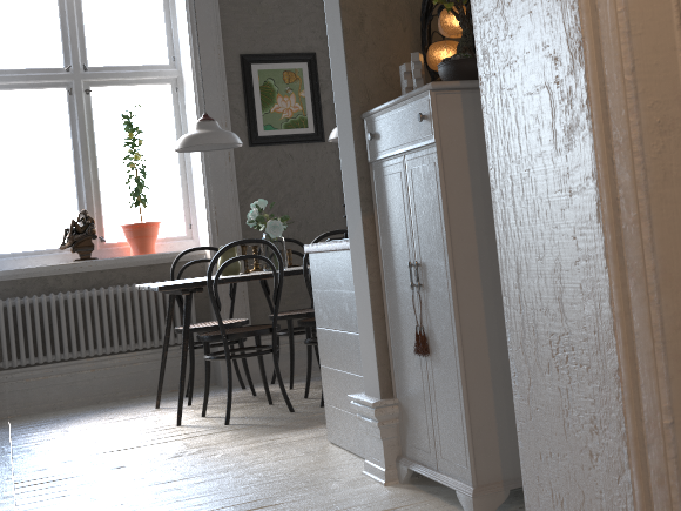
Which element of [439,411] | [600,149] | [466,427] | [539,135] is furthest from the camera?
[439,411]

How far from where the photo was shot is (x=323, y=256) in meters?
4.35

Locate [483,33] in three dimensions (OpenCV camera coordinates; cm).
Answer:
(25, -39, 180)

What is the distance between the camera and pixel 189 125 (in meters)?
7.17

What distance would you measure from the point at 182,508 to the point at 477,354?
4.20 ft

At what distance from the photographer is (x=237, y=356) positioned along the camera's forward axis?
5.44m

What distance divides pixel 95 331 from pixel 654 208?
5.79m

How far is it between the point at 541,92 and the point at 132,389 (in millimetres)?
5697

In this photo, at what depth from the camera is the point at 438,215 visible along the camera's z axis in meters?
3.12

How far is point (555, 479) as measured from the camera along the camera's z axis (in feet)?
5.64

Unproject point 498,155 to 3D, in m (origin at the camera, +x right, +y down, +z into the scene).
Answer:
(0.27, -0.17, 1.79)

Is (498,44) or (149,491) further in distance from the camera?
(149,491)

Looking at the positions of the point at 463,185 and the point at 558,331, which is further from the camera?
the point at 463,185

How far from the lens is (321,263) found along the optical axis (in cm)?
440

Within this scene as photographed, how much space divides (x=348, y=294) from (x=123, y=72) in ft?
12.0

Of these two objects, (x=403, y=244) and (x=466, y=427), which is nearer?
(x=466, y=427)

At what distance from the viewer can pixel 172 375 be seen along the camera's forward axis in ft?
23.1

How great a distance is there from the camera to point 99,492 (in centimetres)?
417

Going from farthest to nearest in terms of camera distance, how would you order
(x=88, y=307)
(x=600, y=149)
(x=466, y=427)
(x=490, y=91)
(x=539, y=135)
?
(x=88, y=307)
(x=466, y=427)
(x=490, y=91)
(x=539, y=135)
(x=600, y=149)

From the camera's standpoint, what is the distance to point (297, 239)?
709 cm

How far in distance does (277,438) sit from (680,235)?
3.50 meters

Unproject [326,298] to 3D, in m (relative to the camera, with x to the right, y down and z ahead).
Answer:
(-0.05, 0.18, 4.37)

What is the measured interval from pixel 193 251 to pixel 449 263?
4187 mm
